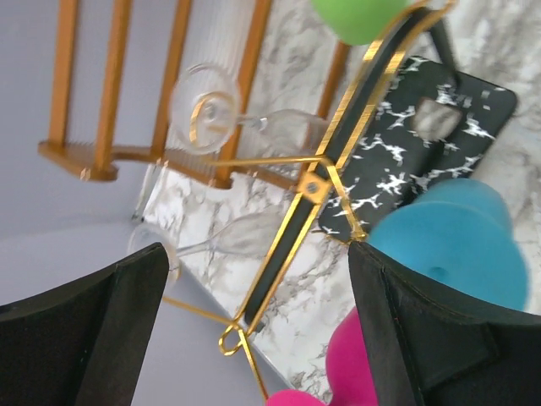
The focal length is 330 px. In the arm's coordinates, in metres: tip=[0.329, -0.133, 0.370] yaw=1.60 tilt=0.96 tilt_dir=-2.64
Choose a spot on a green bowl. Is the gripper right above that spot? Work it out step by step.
Green bowl: pixel (356, 20)
Going straight down, the gripper lands at: (403, 208)
Offset right in the picture: about -0.015 m
Offset up in the picture: about 0.180 m
Picture right, in the arm's axes = (cos(yaw), sin(yaw)) = (cos(1.60), sin(1.60)) = (-0.029, 1.000)
Picture up, in the arm's axes = (-sin(yaw), cos(yaw)) = (-1.000, -0.029)
Move = offset right * picture right + offset up * picture up = -0.015 * (-0.029, 1.000) + 0.180 * (-1.000, -0.029) = (-0.180, -0.020) m
Target = tip + move = (0.329, -0.133) + (-0.180, -0.020) = (0.149, -0.153) m
Length of the move = sqrt((-0.180)^2 + (-0.020)^2) = 0.181 m
Lined up (within 0.02 m)? 0.181 >= 0.02, so no
